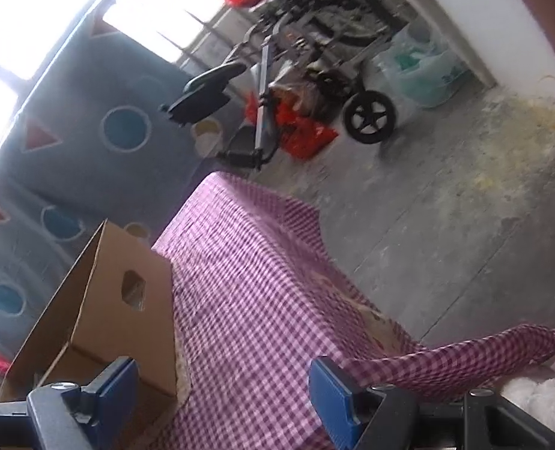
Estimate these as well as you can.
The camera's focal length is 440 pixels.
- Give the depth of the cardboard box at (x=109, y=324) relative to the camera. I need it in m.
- Roughly 0.392 m.
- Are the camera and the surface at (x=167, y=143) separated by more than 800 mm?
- Yes.
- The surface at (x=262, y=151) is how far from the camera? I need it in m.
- Roughly 1.204 m.
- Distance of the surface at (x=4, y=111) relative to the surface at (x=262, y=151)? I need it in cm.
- Roughly 138.7 cm.
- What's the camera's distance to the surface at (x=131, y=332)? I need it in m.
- Roughly 0.408 m.
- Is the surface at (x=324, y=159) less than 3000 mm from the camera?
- Yes.
